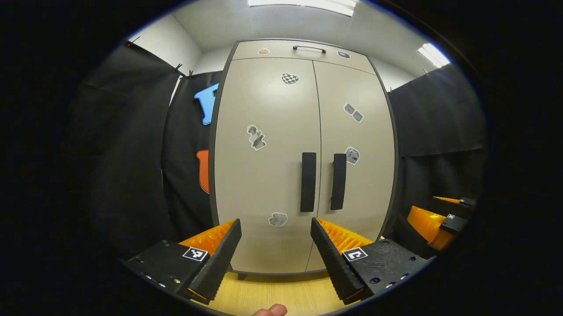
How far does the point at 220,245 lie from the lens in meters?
0.084

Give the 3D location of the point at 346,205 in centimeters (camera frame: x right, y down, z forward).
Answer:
(16.5, 13.0, 31.0)

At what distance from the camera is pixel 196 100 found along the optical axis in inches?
27.09

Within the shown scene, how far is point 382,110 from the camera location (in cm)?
31.8

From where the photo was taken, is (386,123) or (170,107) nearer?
(386,123)

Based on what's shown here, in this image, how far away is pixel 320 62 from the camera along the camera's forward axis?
1.032 feet

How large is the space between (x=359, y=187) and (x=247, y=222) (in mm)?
293

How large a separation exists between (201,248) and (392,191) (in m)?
0.460

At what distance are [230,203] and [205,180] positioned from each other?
18.21 inches

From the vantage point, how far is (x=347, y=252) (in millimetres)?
66

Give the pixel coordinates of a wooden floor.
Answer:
[272, 294]

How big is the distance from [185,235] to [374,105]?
1.172 meters

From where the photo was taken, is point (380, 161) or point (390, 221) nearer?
point (380, 161)

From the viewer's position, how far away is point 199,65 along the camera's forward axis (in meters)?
0.700

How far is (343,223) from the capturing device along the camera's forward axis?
310 millimetres

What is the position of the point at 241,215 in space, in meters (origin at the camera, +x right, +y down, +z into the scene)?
(-0.092, 0.149, 0.300)

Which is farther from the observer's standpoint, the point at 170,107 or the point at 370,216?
the point at 170,107

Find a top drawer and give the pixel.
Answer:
(303,52)

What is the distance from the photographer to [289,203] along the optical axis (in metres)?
0.305

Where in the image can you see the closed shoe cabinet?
(303,158)
